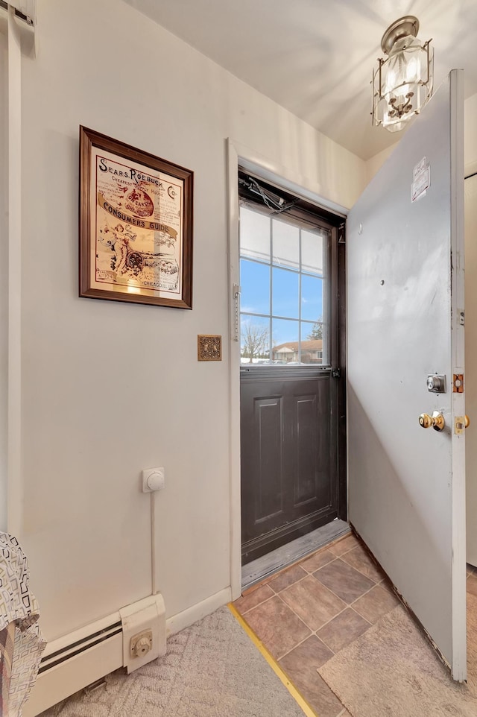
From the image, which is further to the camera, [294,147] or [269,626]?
[294,147]

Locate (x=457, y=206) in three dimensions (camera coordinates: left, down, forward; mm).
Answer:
(-749, -522, 976)

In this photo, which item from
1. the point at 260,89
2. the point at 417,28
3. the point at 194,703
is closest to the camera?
the point at 194,703

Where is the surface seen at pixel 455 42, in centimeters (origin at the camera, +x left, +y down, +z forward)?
(-92, -135, 122)

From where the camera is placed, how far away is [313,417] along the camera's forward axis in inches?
73.1

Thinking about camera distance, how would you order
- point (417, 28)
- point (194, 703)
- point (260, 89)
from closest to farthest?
point (194, 703)
point (417, 28)
point (260, 89)

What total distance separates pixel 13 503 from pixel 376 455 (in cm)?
159

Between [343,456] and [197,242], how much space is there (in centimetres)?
163

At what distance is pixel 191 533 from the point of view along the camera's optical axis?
1234 millimetres

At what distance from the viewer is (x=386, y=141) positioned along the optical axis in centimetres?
178

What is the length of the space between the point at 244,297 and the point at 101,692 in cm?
167

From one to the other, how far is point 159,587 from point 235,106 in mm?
2150

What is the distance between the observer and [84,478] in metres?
1.01

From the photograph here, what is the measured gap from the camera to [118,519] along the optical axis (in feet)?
3.53

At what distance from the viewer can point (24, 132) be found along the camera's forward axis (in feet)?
2.97

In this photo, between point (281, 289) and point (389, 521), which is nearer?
point (389, 521)

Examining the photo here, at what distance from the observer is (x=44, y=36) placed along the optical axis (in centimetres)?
93

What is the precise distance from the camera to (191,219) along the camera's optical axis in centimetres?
122

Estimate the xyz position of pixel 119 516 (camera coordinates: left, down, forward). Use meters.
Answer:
(0.45, 0.60, 1.08)

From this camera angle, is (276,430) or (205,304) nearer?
(205,304)

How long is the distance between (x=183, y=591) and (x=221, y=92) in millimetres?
2218

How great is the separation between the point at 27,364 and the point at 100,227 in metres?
0.53

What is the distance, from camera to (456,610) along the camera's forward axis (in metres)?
1.00
